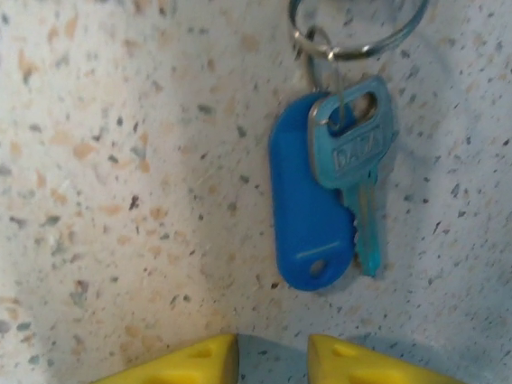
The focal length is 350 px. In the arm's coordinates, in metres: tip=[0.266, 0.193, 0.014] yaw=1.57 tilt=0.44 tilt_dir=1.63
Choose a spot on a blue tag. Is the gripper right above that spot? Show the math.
Blue tag: at (305, 218)
Going straight down, the gripper lands at: (264, 341)
Gap right in the image: about 0.009 m
Gap up in the image: about 0.037 m
Image right, in the arm's axes = (cos(yaw), sin(yaw)) = (cos(1.57), sin(1.57)) = (0.001, 1.000)
Image up, in the arm's axes = (-sin(yaw), cos(yaw)) = (-1.000, 0.001)
Move = gap right * image right + gap up * image up = 0.009 * (0.001, 1.000) + 0.037 * (-1.000, 0.001) = (-0.037, 0.009) m
Target = tip + move = (0.266, 0.193) + (-0.037, 0.009) = (0.229, 0.202) m
Distance to move = sqrt((-0.037)^2 + 0.009^2) = 0.038 m
Lined up (within 0.02 m)? 0.038 >= 0.02, so no
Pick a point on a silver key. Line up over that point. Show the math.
Silver key: at (359, 173)
Going straight down, the gripper lands at: (264, 341)
Gap right in the image: about 0.022 m
Gap up in the image: about 0.046 m
Image right, in the arm's axes = (cos(yaw), sin(yaw)) = (cos(1.57), sin(1.57)) = (0.001, 1.000)
Image up, in the arm's axes = (-sin(yaw), cos(yaw)) = (-1.000, 0.001)
Move = gap right * image right + gap up * image up = 0.022 * (0.001, 1.000) + 0.046 * (-1.000, 0.001) = (-0.046, 0.022) m
Target = tip + move = (0.266, 0.193) + (-0.046, 0.022) = (0.220, 0.215) m
Distance to move = sqrt((-0.046)^2 + 0.022^2) = 0.051 m
Lined up before the move (within 0.02 m)? 0.051 >= 0.02, so no
